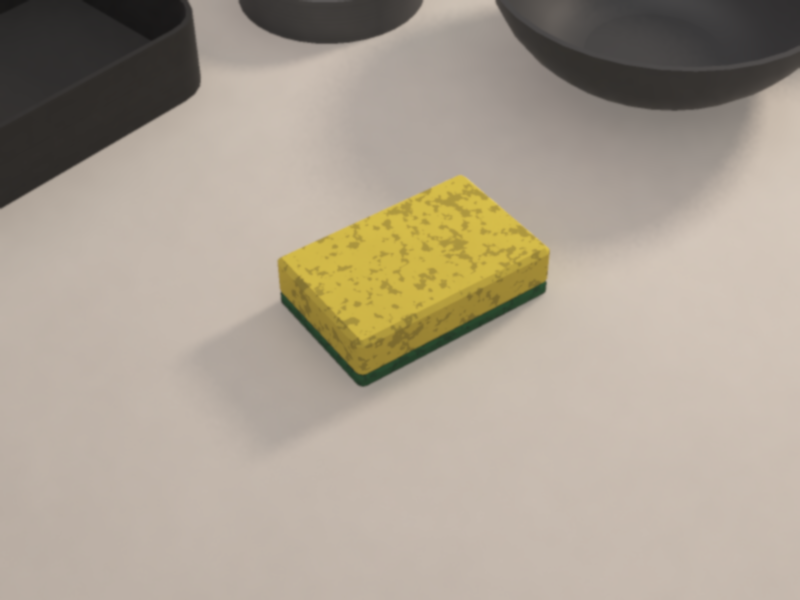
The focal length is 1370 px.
<question>What is the longest dimension of the sponge @ x=412, y=278?</question>
<answer>0.094 meters</answer>
<question>How far does the sponge @ x=412, y=278 lie from the point of view of this shot?</question>
<answer>0.522 meters</answer>
